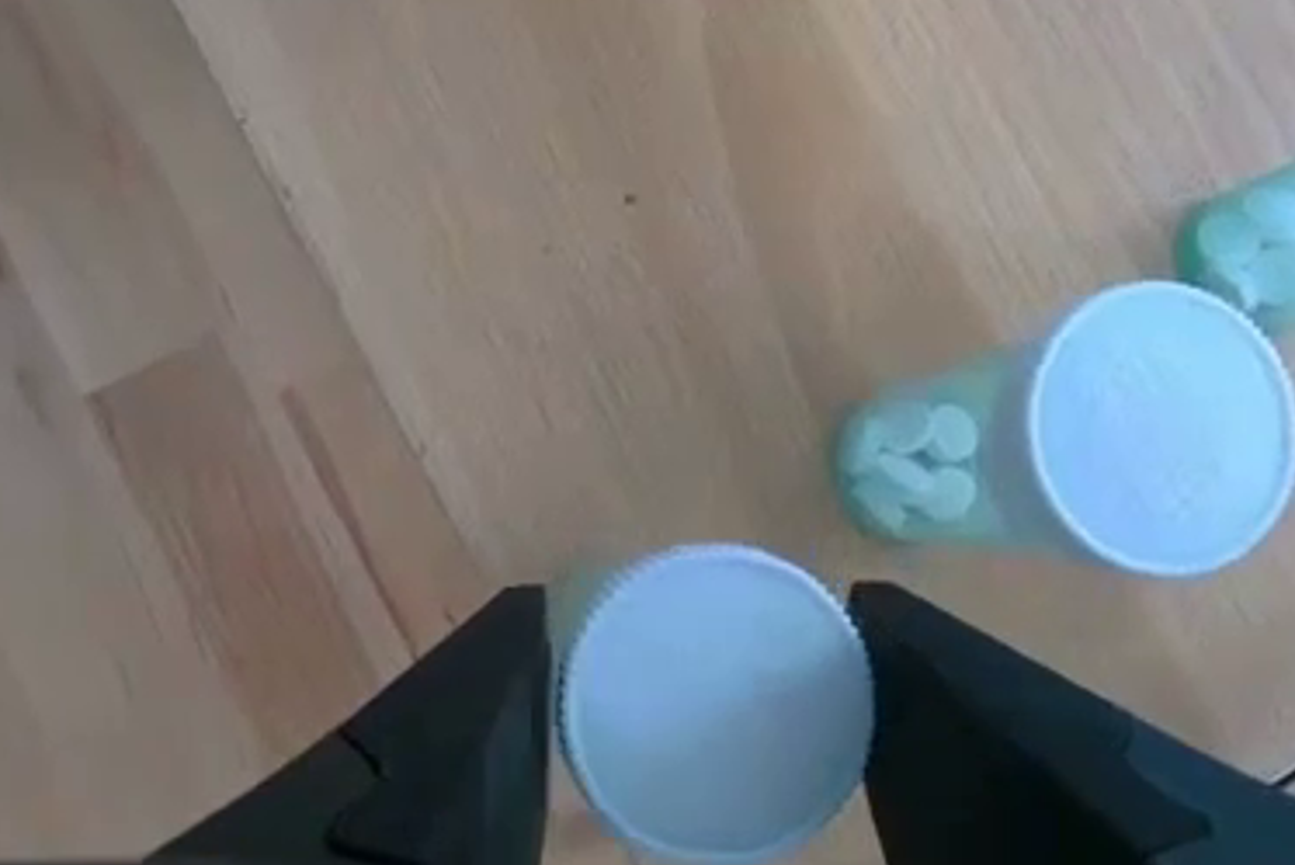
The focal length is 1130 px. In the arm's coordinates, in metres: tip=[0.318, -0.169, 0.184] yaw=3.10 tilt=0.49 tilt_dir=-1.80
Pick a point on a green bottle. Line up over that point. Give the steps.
Green bottle: pixel (716, 706)
Going straight down, the gripper lands at: (718, 625)
Error right in the picture ≈ -0.004 m
Error up in the picture ≈ -0.006 m
Picture right, in the arm's axes = (cos(yaw), sin(yaw)) = (cos(3.10), sin(3.10)) = (-0.999, 0.042)
Picture up, in the arm's axes = (-sin(yaw), cos(yaw)) = (-0.042, -0.999)
Move = error right × picture right + error up × picture up = -0.004 × (-0.999, 0.042) + (-0.006) × (-0.042, -0.999) = (0.004, 0.006) m
Goal = tip + move = (0.318, -0.169) + (0.004, 0.006) = (0.322, -0.163) m
Length of the move = √(0.004² + 0.006²) = 0.007 m
Lined up before moving (within 0.02 m)? 0.007 < 0.02, so yes
